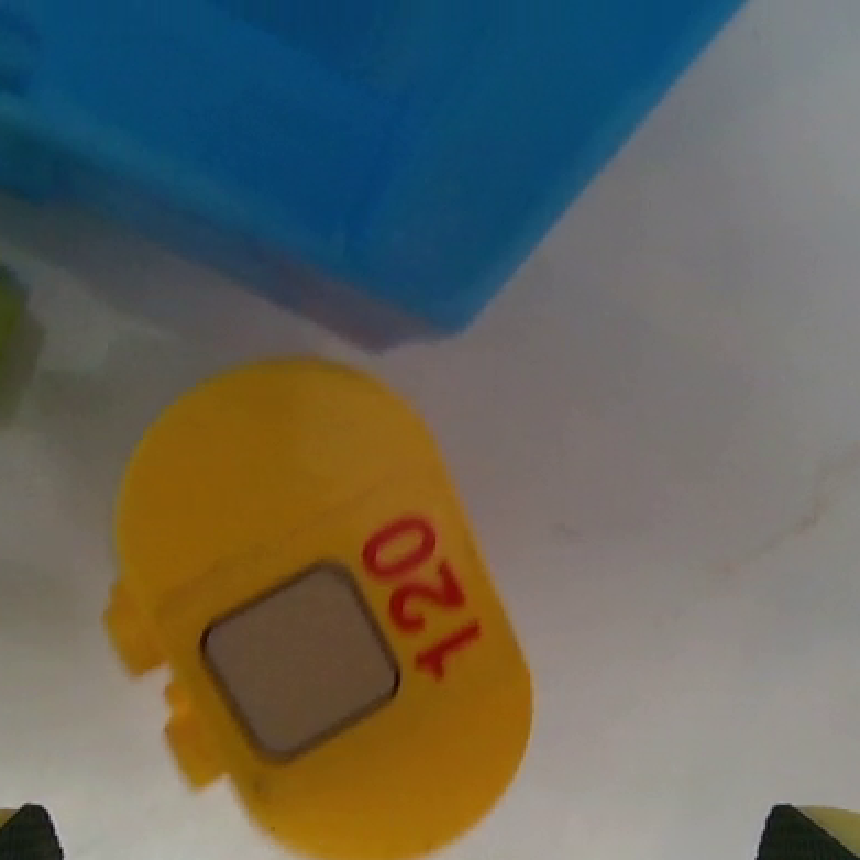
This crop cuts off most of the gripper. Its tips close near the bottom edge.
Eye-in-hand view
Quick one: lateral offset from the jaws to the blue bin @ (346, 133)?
Left: 0.5 cm.
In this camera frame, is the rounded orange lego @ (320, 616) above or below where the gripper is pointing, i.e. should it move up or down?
Up.
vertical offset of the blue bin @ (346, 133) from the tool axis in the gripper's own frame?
Up: 7.1 cm.
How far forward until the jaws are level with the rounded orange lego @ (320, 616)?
1.6 cm.
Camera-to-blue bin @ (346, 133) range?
6.6 cm.
